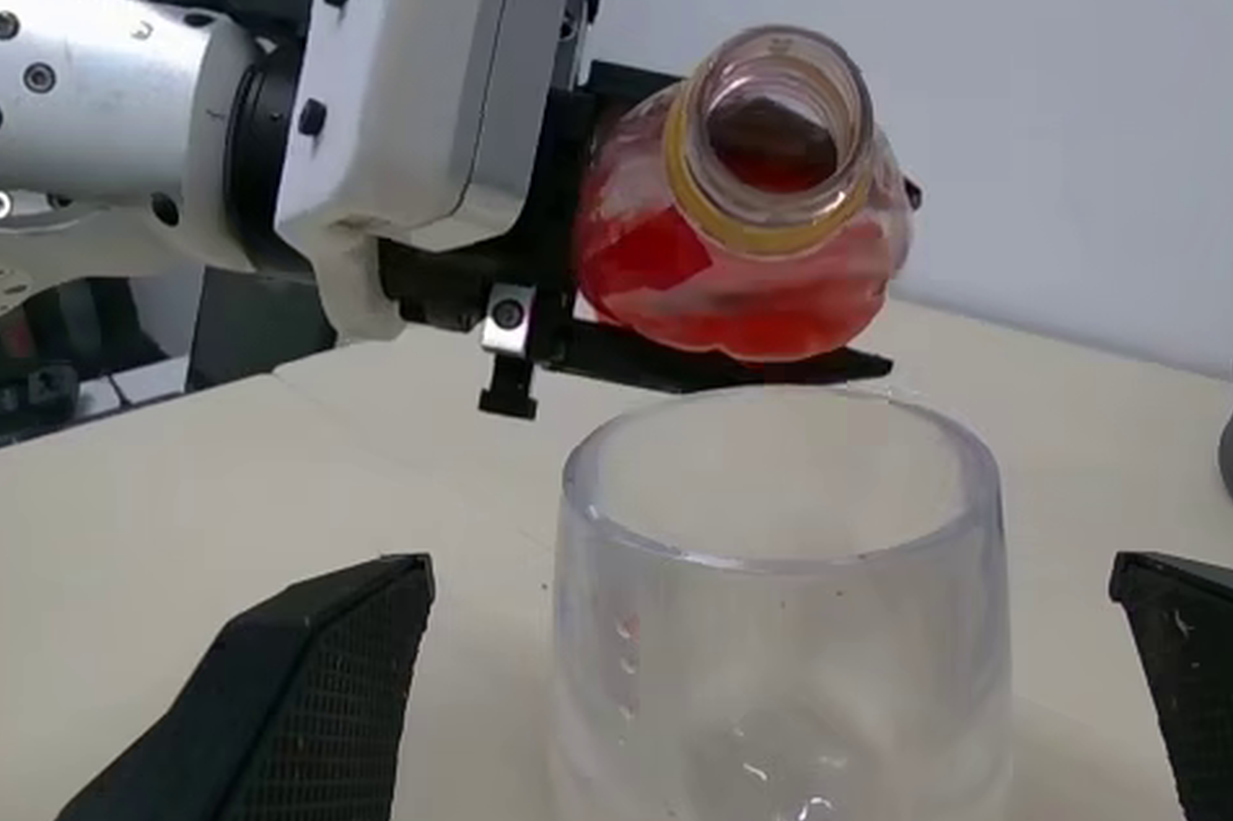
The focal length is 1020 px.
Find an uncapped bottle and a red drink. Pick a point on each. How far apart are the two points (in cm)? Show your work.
Uncapped bottle: pixel (747, 229), depth: about 15.1 cm
Red drink: pixel (685, 283), depth: about 16.4 cm
Offset across the image: about 1.1 cm
Depth offset = 16.4 - 15.1 = 1.3 cm
Total distance = sqrt(offset across the image^2 + depth offset^2) = sqrt(1.1^2 + 1.3^2) = 1.7 cm
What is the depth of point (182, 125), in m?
0.198
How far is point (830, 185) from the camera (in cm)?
14.6
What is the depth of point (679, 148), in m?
0.149
